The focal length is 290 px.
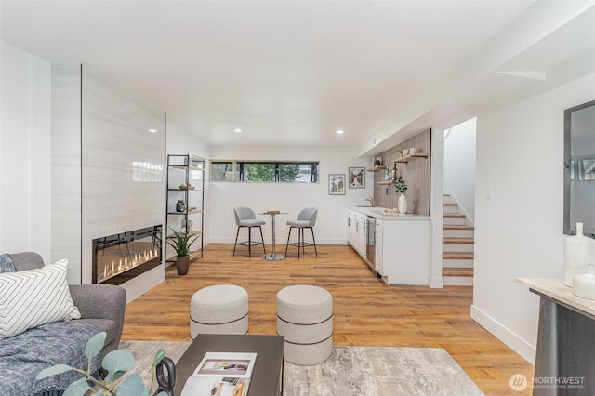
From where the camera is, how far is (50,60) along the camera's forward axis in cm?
248

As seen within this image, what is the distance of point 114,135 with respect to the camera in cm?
297

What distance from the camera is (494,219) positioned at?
2592mm

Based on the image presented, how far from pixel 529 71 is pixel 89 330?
3.30m

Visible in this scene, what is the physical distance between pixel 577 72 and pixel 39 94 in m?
3.95

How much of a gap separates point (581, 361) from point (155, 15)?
3.07m

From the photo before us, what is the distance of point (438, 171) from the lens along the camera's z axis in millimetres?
3809

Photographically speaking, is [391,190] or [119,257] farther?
[391,190]

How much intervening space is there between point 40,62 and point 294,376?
10.5 ft

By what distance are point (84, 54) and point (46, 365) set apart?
7.39 ft

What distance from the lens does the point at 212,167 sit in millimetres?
7020

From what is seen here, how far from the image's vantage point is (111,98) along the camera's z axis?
2.91 meters

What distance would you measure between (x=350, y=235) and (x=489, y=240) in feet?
12.8

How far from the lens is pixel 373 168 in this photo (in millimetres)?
6355

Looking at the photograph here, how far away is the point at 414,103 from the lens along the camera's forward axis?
11.1ft

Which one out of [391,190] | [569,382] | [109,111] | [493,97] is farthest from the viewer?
[391,190]

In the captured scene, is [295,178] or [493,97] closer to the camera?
[493,97]

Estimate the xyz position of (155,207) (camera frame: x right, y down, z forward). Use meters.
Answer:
(-1.86, 0.13, 3.81)

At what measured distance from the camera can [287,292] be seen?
2301mm

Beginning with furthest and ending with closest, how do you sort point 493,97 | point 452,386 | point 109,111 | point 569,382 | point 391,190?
point 391,190
point 109,111
point 493,97
point 452,386
point 569,382

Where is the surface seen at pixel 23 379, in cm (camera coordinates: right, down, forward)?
(-126, 83, 133)

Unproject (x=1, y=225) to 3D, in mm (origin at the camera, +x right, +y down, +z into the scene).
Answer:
(-2201, 204, 2154)

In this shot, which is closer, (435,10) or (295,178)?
(435,10)
